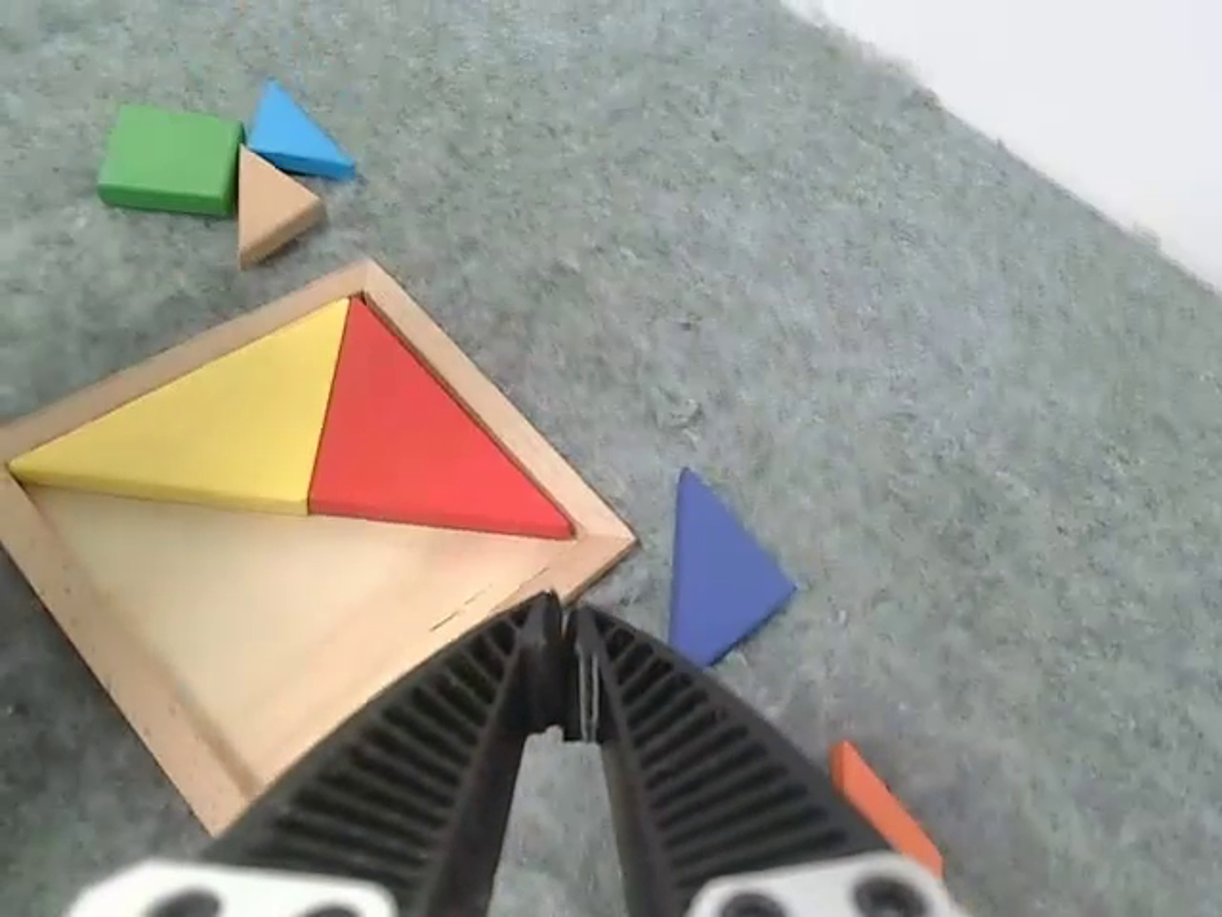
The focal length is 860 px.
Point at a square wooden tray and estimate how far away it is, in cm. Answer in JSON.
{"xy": [235, 631], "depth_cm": 20.9}
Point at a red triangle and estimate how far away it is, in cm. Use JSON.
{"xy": [405, 457], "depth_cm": 23.3}
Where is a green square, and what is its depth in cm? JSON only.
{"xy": [172, 161], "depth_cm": 26.3}
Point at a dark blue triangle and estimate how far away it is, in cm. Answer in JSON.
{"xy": [728, 583], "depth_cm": 23.8}
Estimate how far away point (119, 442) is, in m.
0.216
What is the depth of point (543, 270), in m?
0.288
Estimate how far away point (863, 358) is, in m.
0.302
